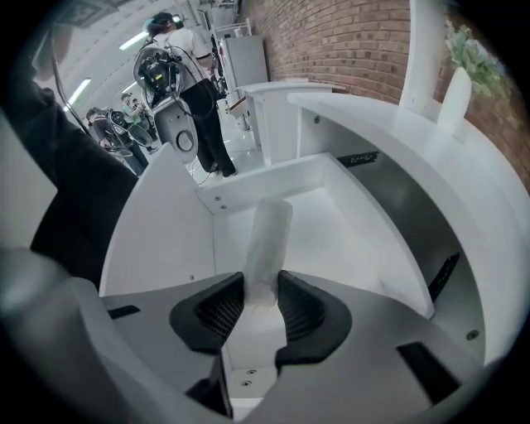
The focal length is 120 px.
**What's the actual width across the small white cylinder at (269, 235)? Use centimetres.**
3.1 centimetres

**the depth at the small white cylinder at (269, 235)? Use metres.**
0.098 metres, roughly.

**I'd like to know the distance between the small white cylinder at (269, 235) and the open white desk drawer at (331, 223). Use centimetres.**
They're about 18.6 centimetres apart.

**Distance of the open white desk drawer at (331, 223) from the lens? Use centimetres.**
23.2 centimetres or so.

